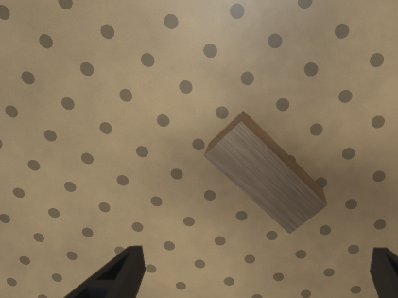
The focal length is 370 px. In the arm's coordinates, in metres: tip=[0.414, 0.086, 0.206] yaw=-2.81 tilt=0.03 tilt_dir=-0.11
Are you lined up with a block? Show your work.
Block: at (266, 173)
Spot straight below the gripper: (263, 127)
Error right in the picture ≈ 0.003 m
Error up in the picture ≈ -0.024 m
Picture right, in the arm's axes = (cos(yaw), sin(yaw)) = (cos(-2.81), sin(-2.81)) = (-0.946, -0.326)
Picture up, in the arm's axes = (-sin(yaw), cos(yaw)) = (0.326, -0.946)
Move = error right · picture right + error up · picture up = 0.003 · (-0.946, -0.326) + (-0.024) · (0.326, -0.946) = (-0.011, 0.022) m
Target = tip + move = (0.414, 0.086) + (-0.011, 0.022) = (0.403, 0.108) m
Length of the move = √((-0.011)² + 0.022²) = 0.025 m
Lined up (within 0.02 m)? 0.025 ≥ 0.02, so no
